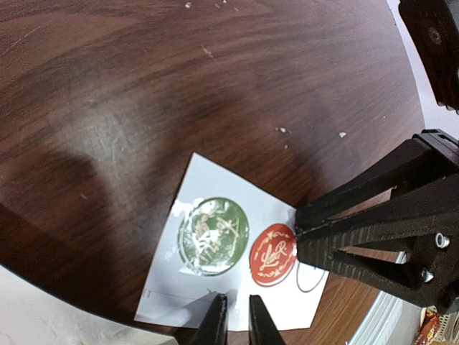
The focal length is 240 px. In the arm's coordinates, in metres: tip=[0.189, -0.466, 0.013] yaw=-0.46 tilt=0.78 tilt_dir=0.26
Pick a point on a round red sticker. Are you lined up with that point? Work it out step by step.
Round red sticker: pixel (273, 254)
Going straight down, the gripper lands at: (230, 300)
Gap right in the image ≈ 0.025 m
Gap up in the image ≈ 0.017 m
Image right, in the arm's axes = (cos(yaw), sin(yaw)) = (cos(-0.46), sin(-0.46)) = (0.896, -0.444)
Image up, in the arm's axes = (-sin(yaw), cos(yaw)) = (0.444, 0.896)
Move = gap right × image right + gap up × image up = 0.025 × (0.896, -0.444) + 0.017 × (0.444, 0.896) = (0.030, 0.004) m
Goal = tip + move = (0.189, -0.466) + (0.030, 0.004) = (0.219, -0.462) m
Distance to move = √(0.030² + 0.004²) = 0.030 m
Lined up (within 0.02 m)? 0.030 ≥ 0.02, so no
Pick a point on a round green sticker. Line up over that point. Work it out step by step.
Round green sticker: pixel (214, 231)
Going straight down, the gripper lands at: (230, 300)
Gap right in the image ≈ -0.008 m
Gap up in the image ≈ 0.032 m
Image right, in the arm's axes = (cos(yaw), sin(yaw)) = (cos(-0.46), sin(-0.46)) = (0.896, -0.444)
Image up, in the arm's axes = (-sin(yaw), cos(yaw)) = (0.444, 0.896)
Move = gap right × image right + gap up × image up = -0.008 × (0.896, -0.444) + 0.032 × (0.444, 0.896) = (0.007, 0.032) m
Goal = tip + move = (0.189, -0.466) + (0.007, 0.032) = (0.196, -0.434) m
Distance to move = √(0.007² + 0.032²) = 0.033 m
Already lined up (within 0.02 m)? 0.033 ≥ 0.02, so no
